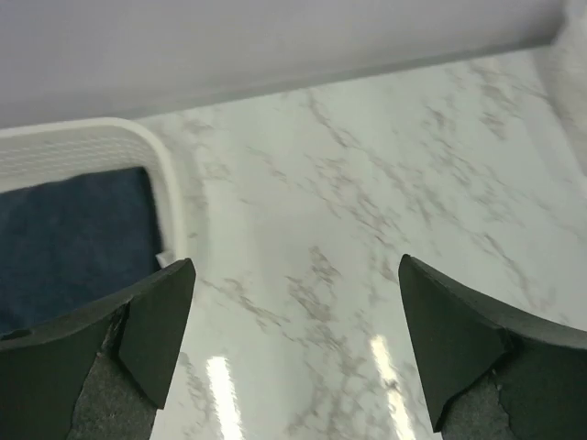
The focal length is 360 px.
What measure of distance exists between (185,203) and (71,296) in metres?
0.162

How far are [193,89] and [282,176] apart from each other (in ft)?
0.543

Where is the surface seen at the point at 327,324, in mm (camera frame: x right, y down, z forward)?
(35, 122, 428)

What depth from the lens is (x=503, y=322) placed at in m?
0.081

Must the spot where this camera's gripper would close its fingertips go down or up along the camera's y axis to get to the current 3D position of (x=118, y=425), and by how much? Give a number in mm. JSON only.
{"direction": "down", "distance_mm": 32}

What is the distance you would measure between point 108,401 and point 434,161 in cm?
48.5

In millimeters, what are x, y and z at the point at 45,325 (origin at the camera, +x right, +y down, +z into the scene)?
(-58, 24, 81)

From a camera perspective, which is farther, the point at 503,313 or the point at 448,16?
the point at 448,16

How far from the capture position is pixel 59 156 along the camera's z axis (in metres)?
0.400

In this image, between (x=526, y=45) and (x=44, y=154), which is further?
(x=526, y=45)

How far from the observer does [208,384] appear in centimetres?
40.2

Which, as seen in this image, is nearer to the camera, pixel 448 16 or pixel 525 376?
pixel 525 376

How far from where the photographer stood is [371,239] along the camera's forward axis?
0.457m

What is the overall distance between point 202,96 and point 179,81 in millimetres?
40

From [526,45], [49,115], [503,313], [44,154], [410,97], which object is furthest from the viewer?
[526,45]

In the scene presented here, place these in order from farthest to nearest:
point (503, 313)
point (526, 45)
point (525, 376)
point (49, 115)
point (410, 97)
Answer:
1. point (526, 45)
2. point (410, 97)
3. point (49, 115)
4. point (503, 313)
5. point (525, 376)

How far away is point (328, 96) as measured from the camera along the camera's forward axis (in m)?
0.502

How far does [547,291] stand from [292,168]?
0.367 meters

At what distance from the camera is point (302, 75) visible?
50.4 cm

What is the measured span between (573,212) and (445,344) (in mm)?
515

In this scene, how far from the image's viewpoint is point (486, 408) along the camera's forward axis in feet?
0.263

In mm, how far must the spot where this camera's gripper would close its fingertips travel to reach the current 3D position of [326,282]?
298

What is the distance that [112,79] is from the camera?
419mm

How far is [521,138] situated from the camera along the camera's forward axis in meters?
0.511

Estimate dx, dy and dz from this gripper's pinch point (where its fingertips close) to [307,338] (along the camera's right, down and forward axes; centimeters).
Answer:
(1.2, 11.9, 27.3)

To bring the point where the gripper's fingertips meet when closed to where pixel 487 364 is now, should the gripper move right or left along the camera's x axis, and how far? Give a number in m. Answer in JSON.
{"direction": "right", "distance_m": 0.044}

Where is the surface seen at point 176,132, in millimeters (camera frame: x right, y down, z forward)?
(-161, -117, 471)
